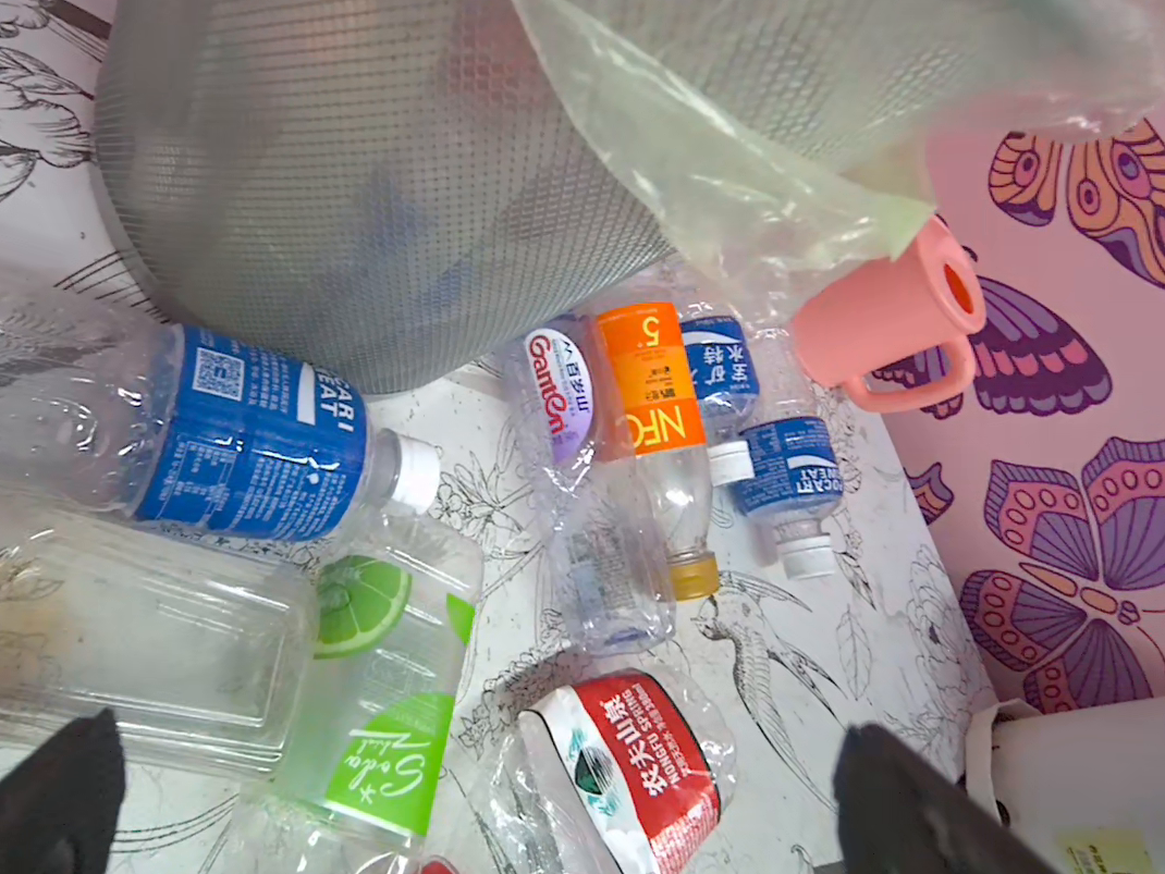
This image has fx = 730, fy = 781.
Determine the physical width of the crushed red-label bottle seen at (625, 783). Measure in centimetres.

~5.7 centimetres

Check which of the crushed red-label bottle seen at (625, 783) and the green-label bottle seen at (385, 726) is farther from the camera.

the crushed red-label bottle

How much distance lies between the blue-label bottle seen at (241, 433) and the crushed red-label bottle seen at (625, 783), point to point? Measure in centimetres.

~21.7 centimetres

From where this photo was taken, how far away is the blue-label bottle seen at (241, 433)? Measure in centimetres.

~24.5 centimetres

